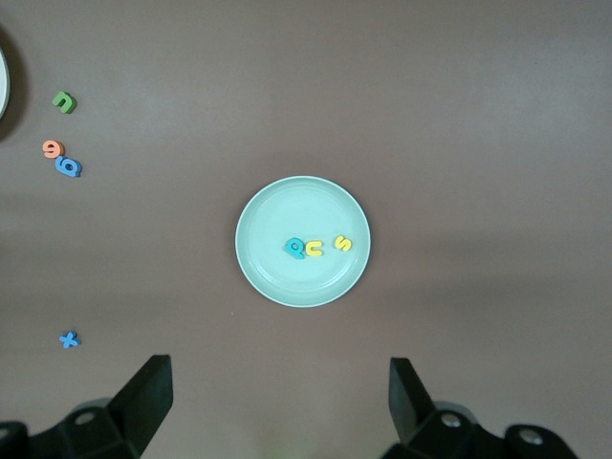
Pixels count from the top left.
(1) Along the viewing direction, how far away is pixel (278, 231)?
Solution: 22.1 in
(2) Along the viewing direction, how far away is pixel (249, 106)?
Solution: 20.9 in
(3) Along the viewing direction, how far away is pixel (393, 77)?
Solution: 20.6 in
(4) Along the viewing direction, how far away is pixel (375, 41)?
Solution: 20.2 in
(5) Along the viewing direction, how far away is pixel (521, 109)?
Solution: 20.8 in
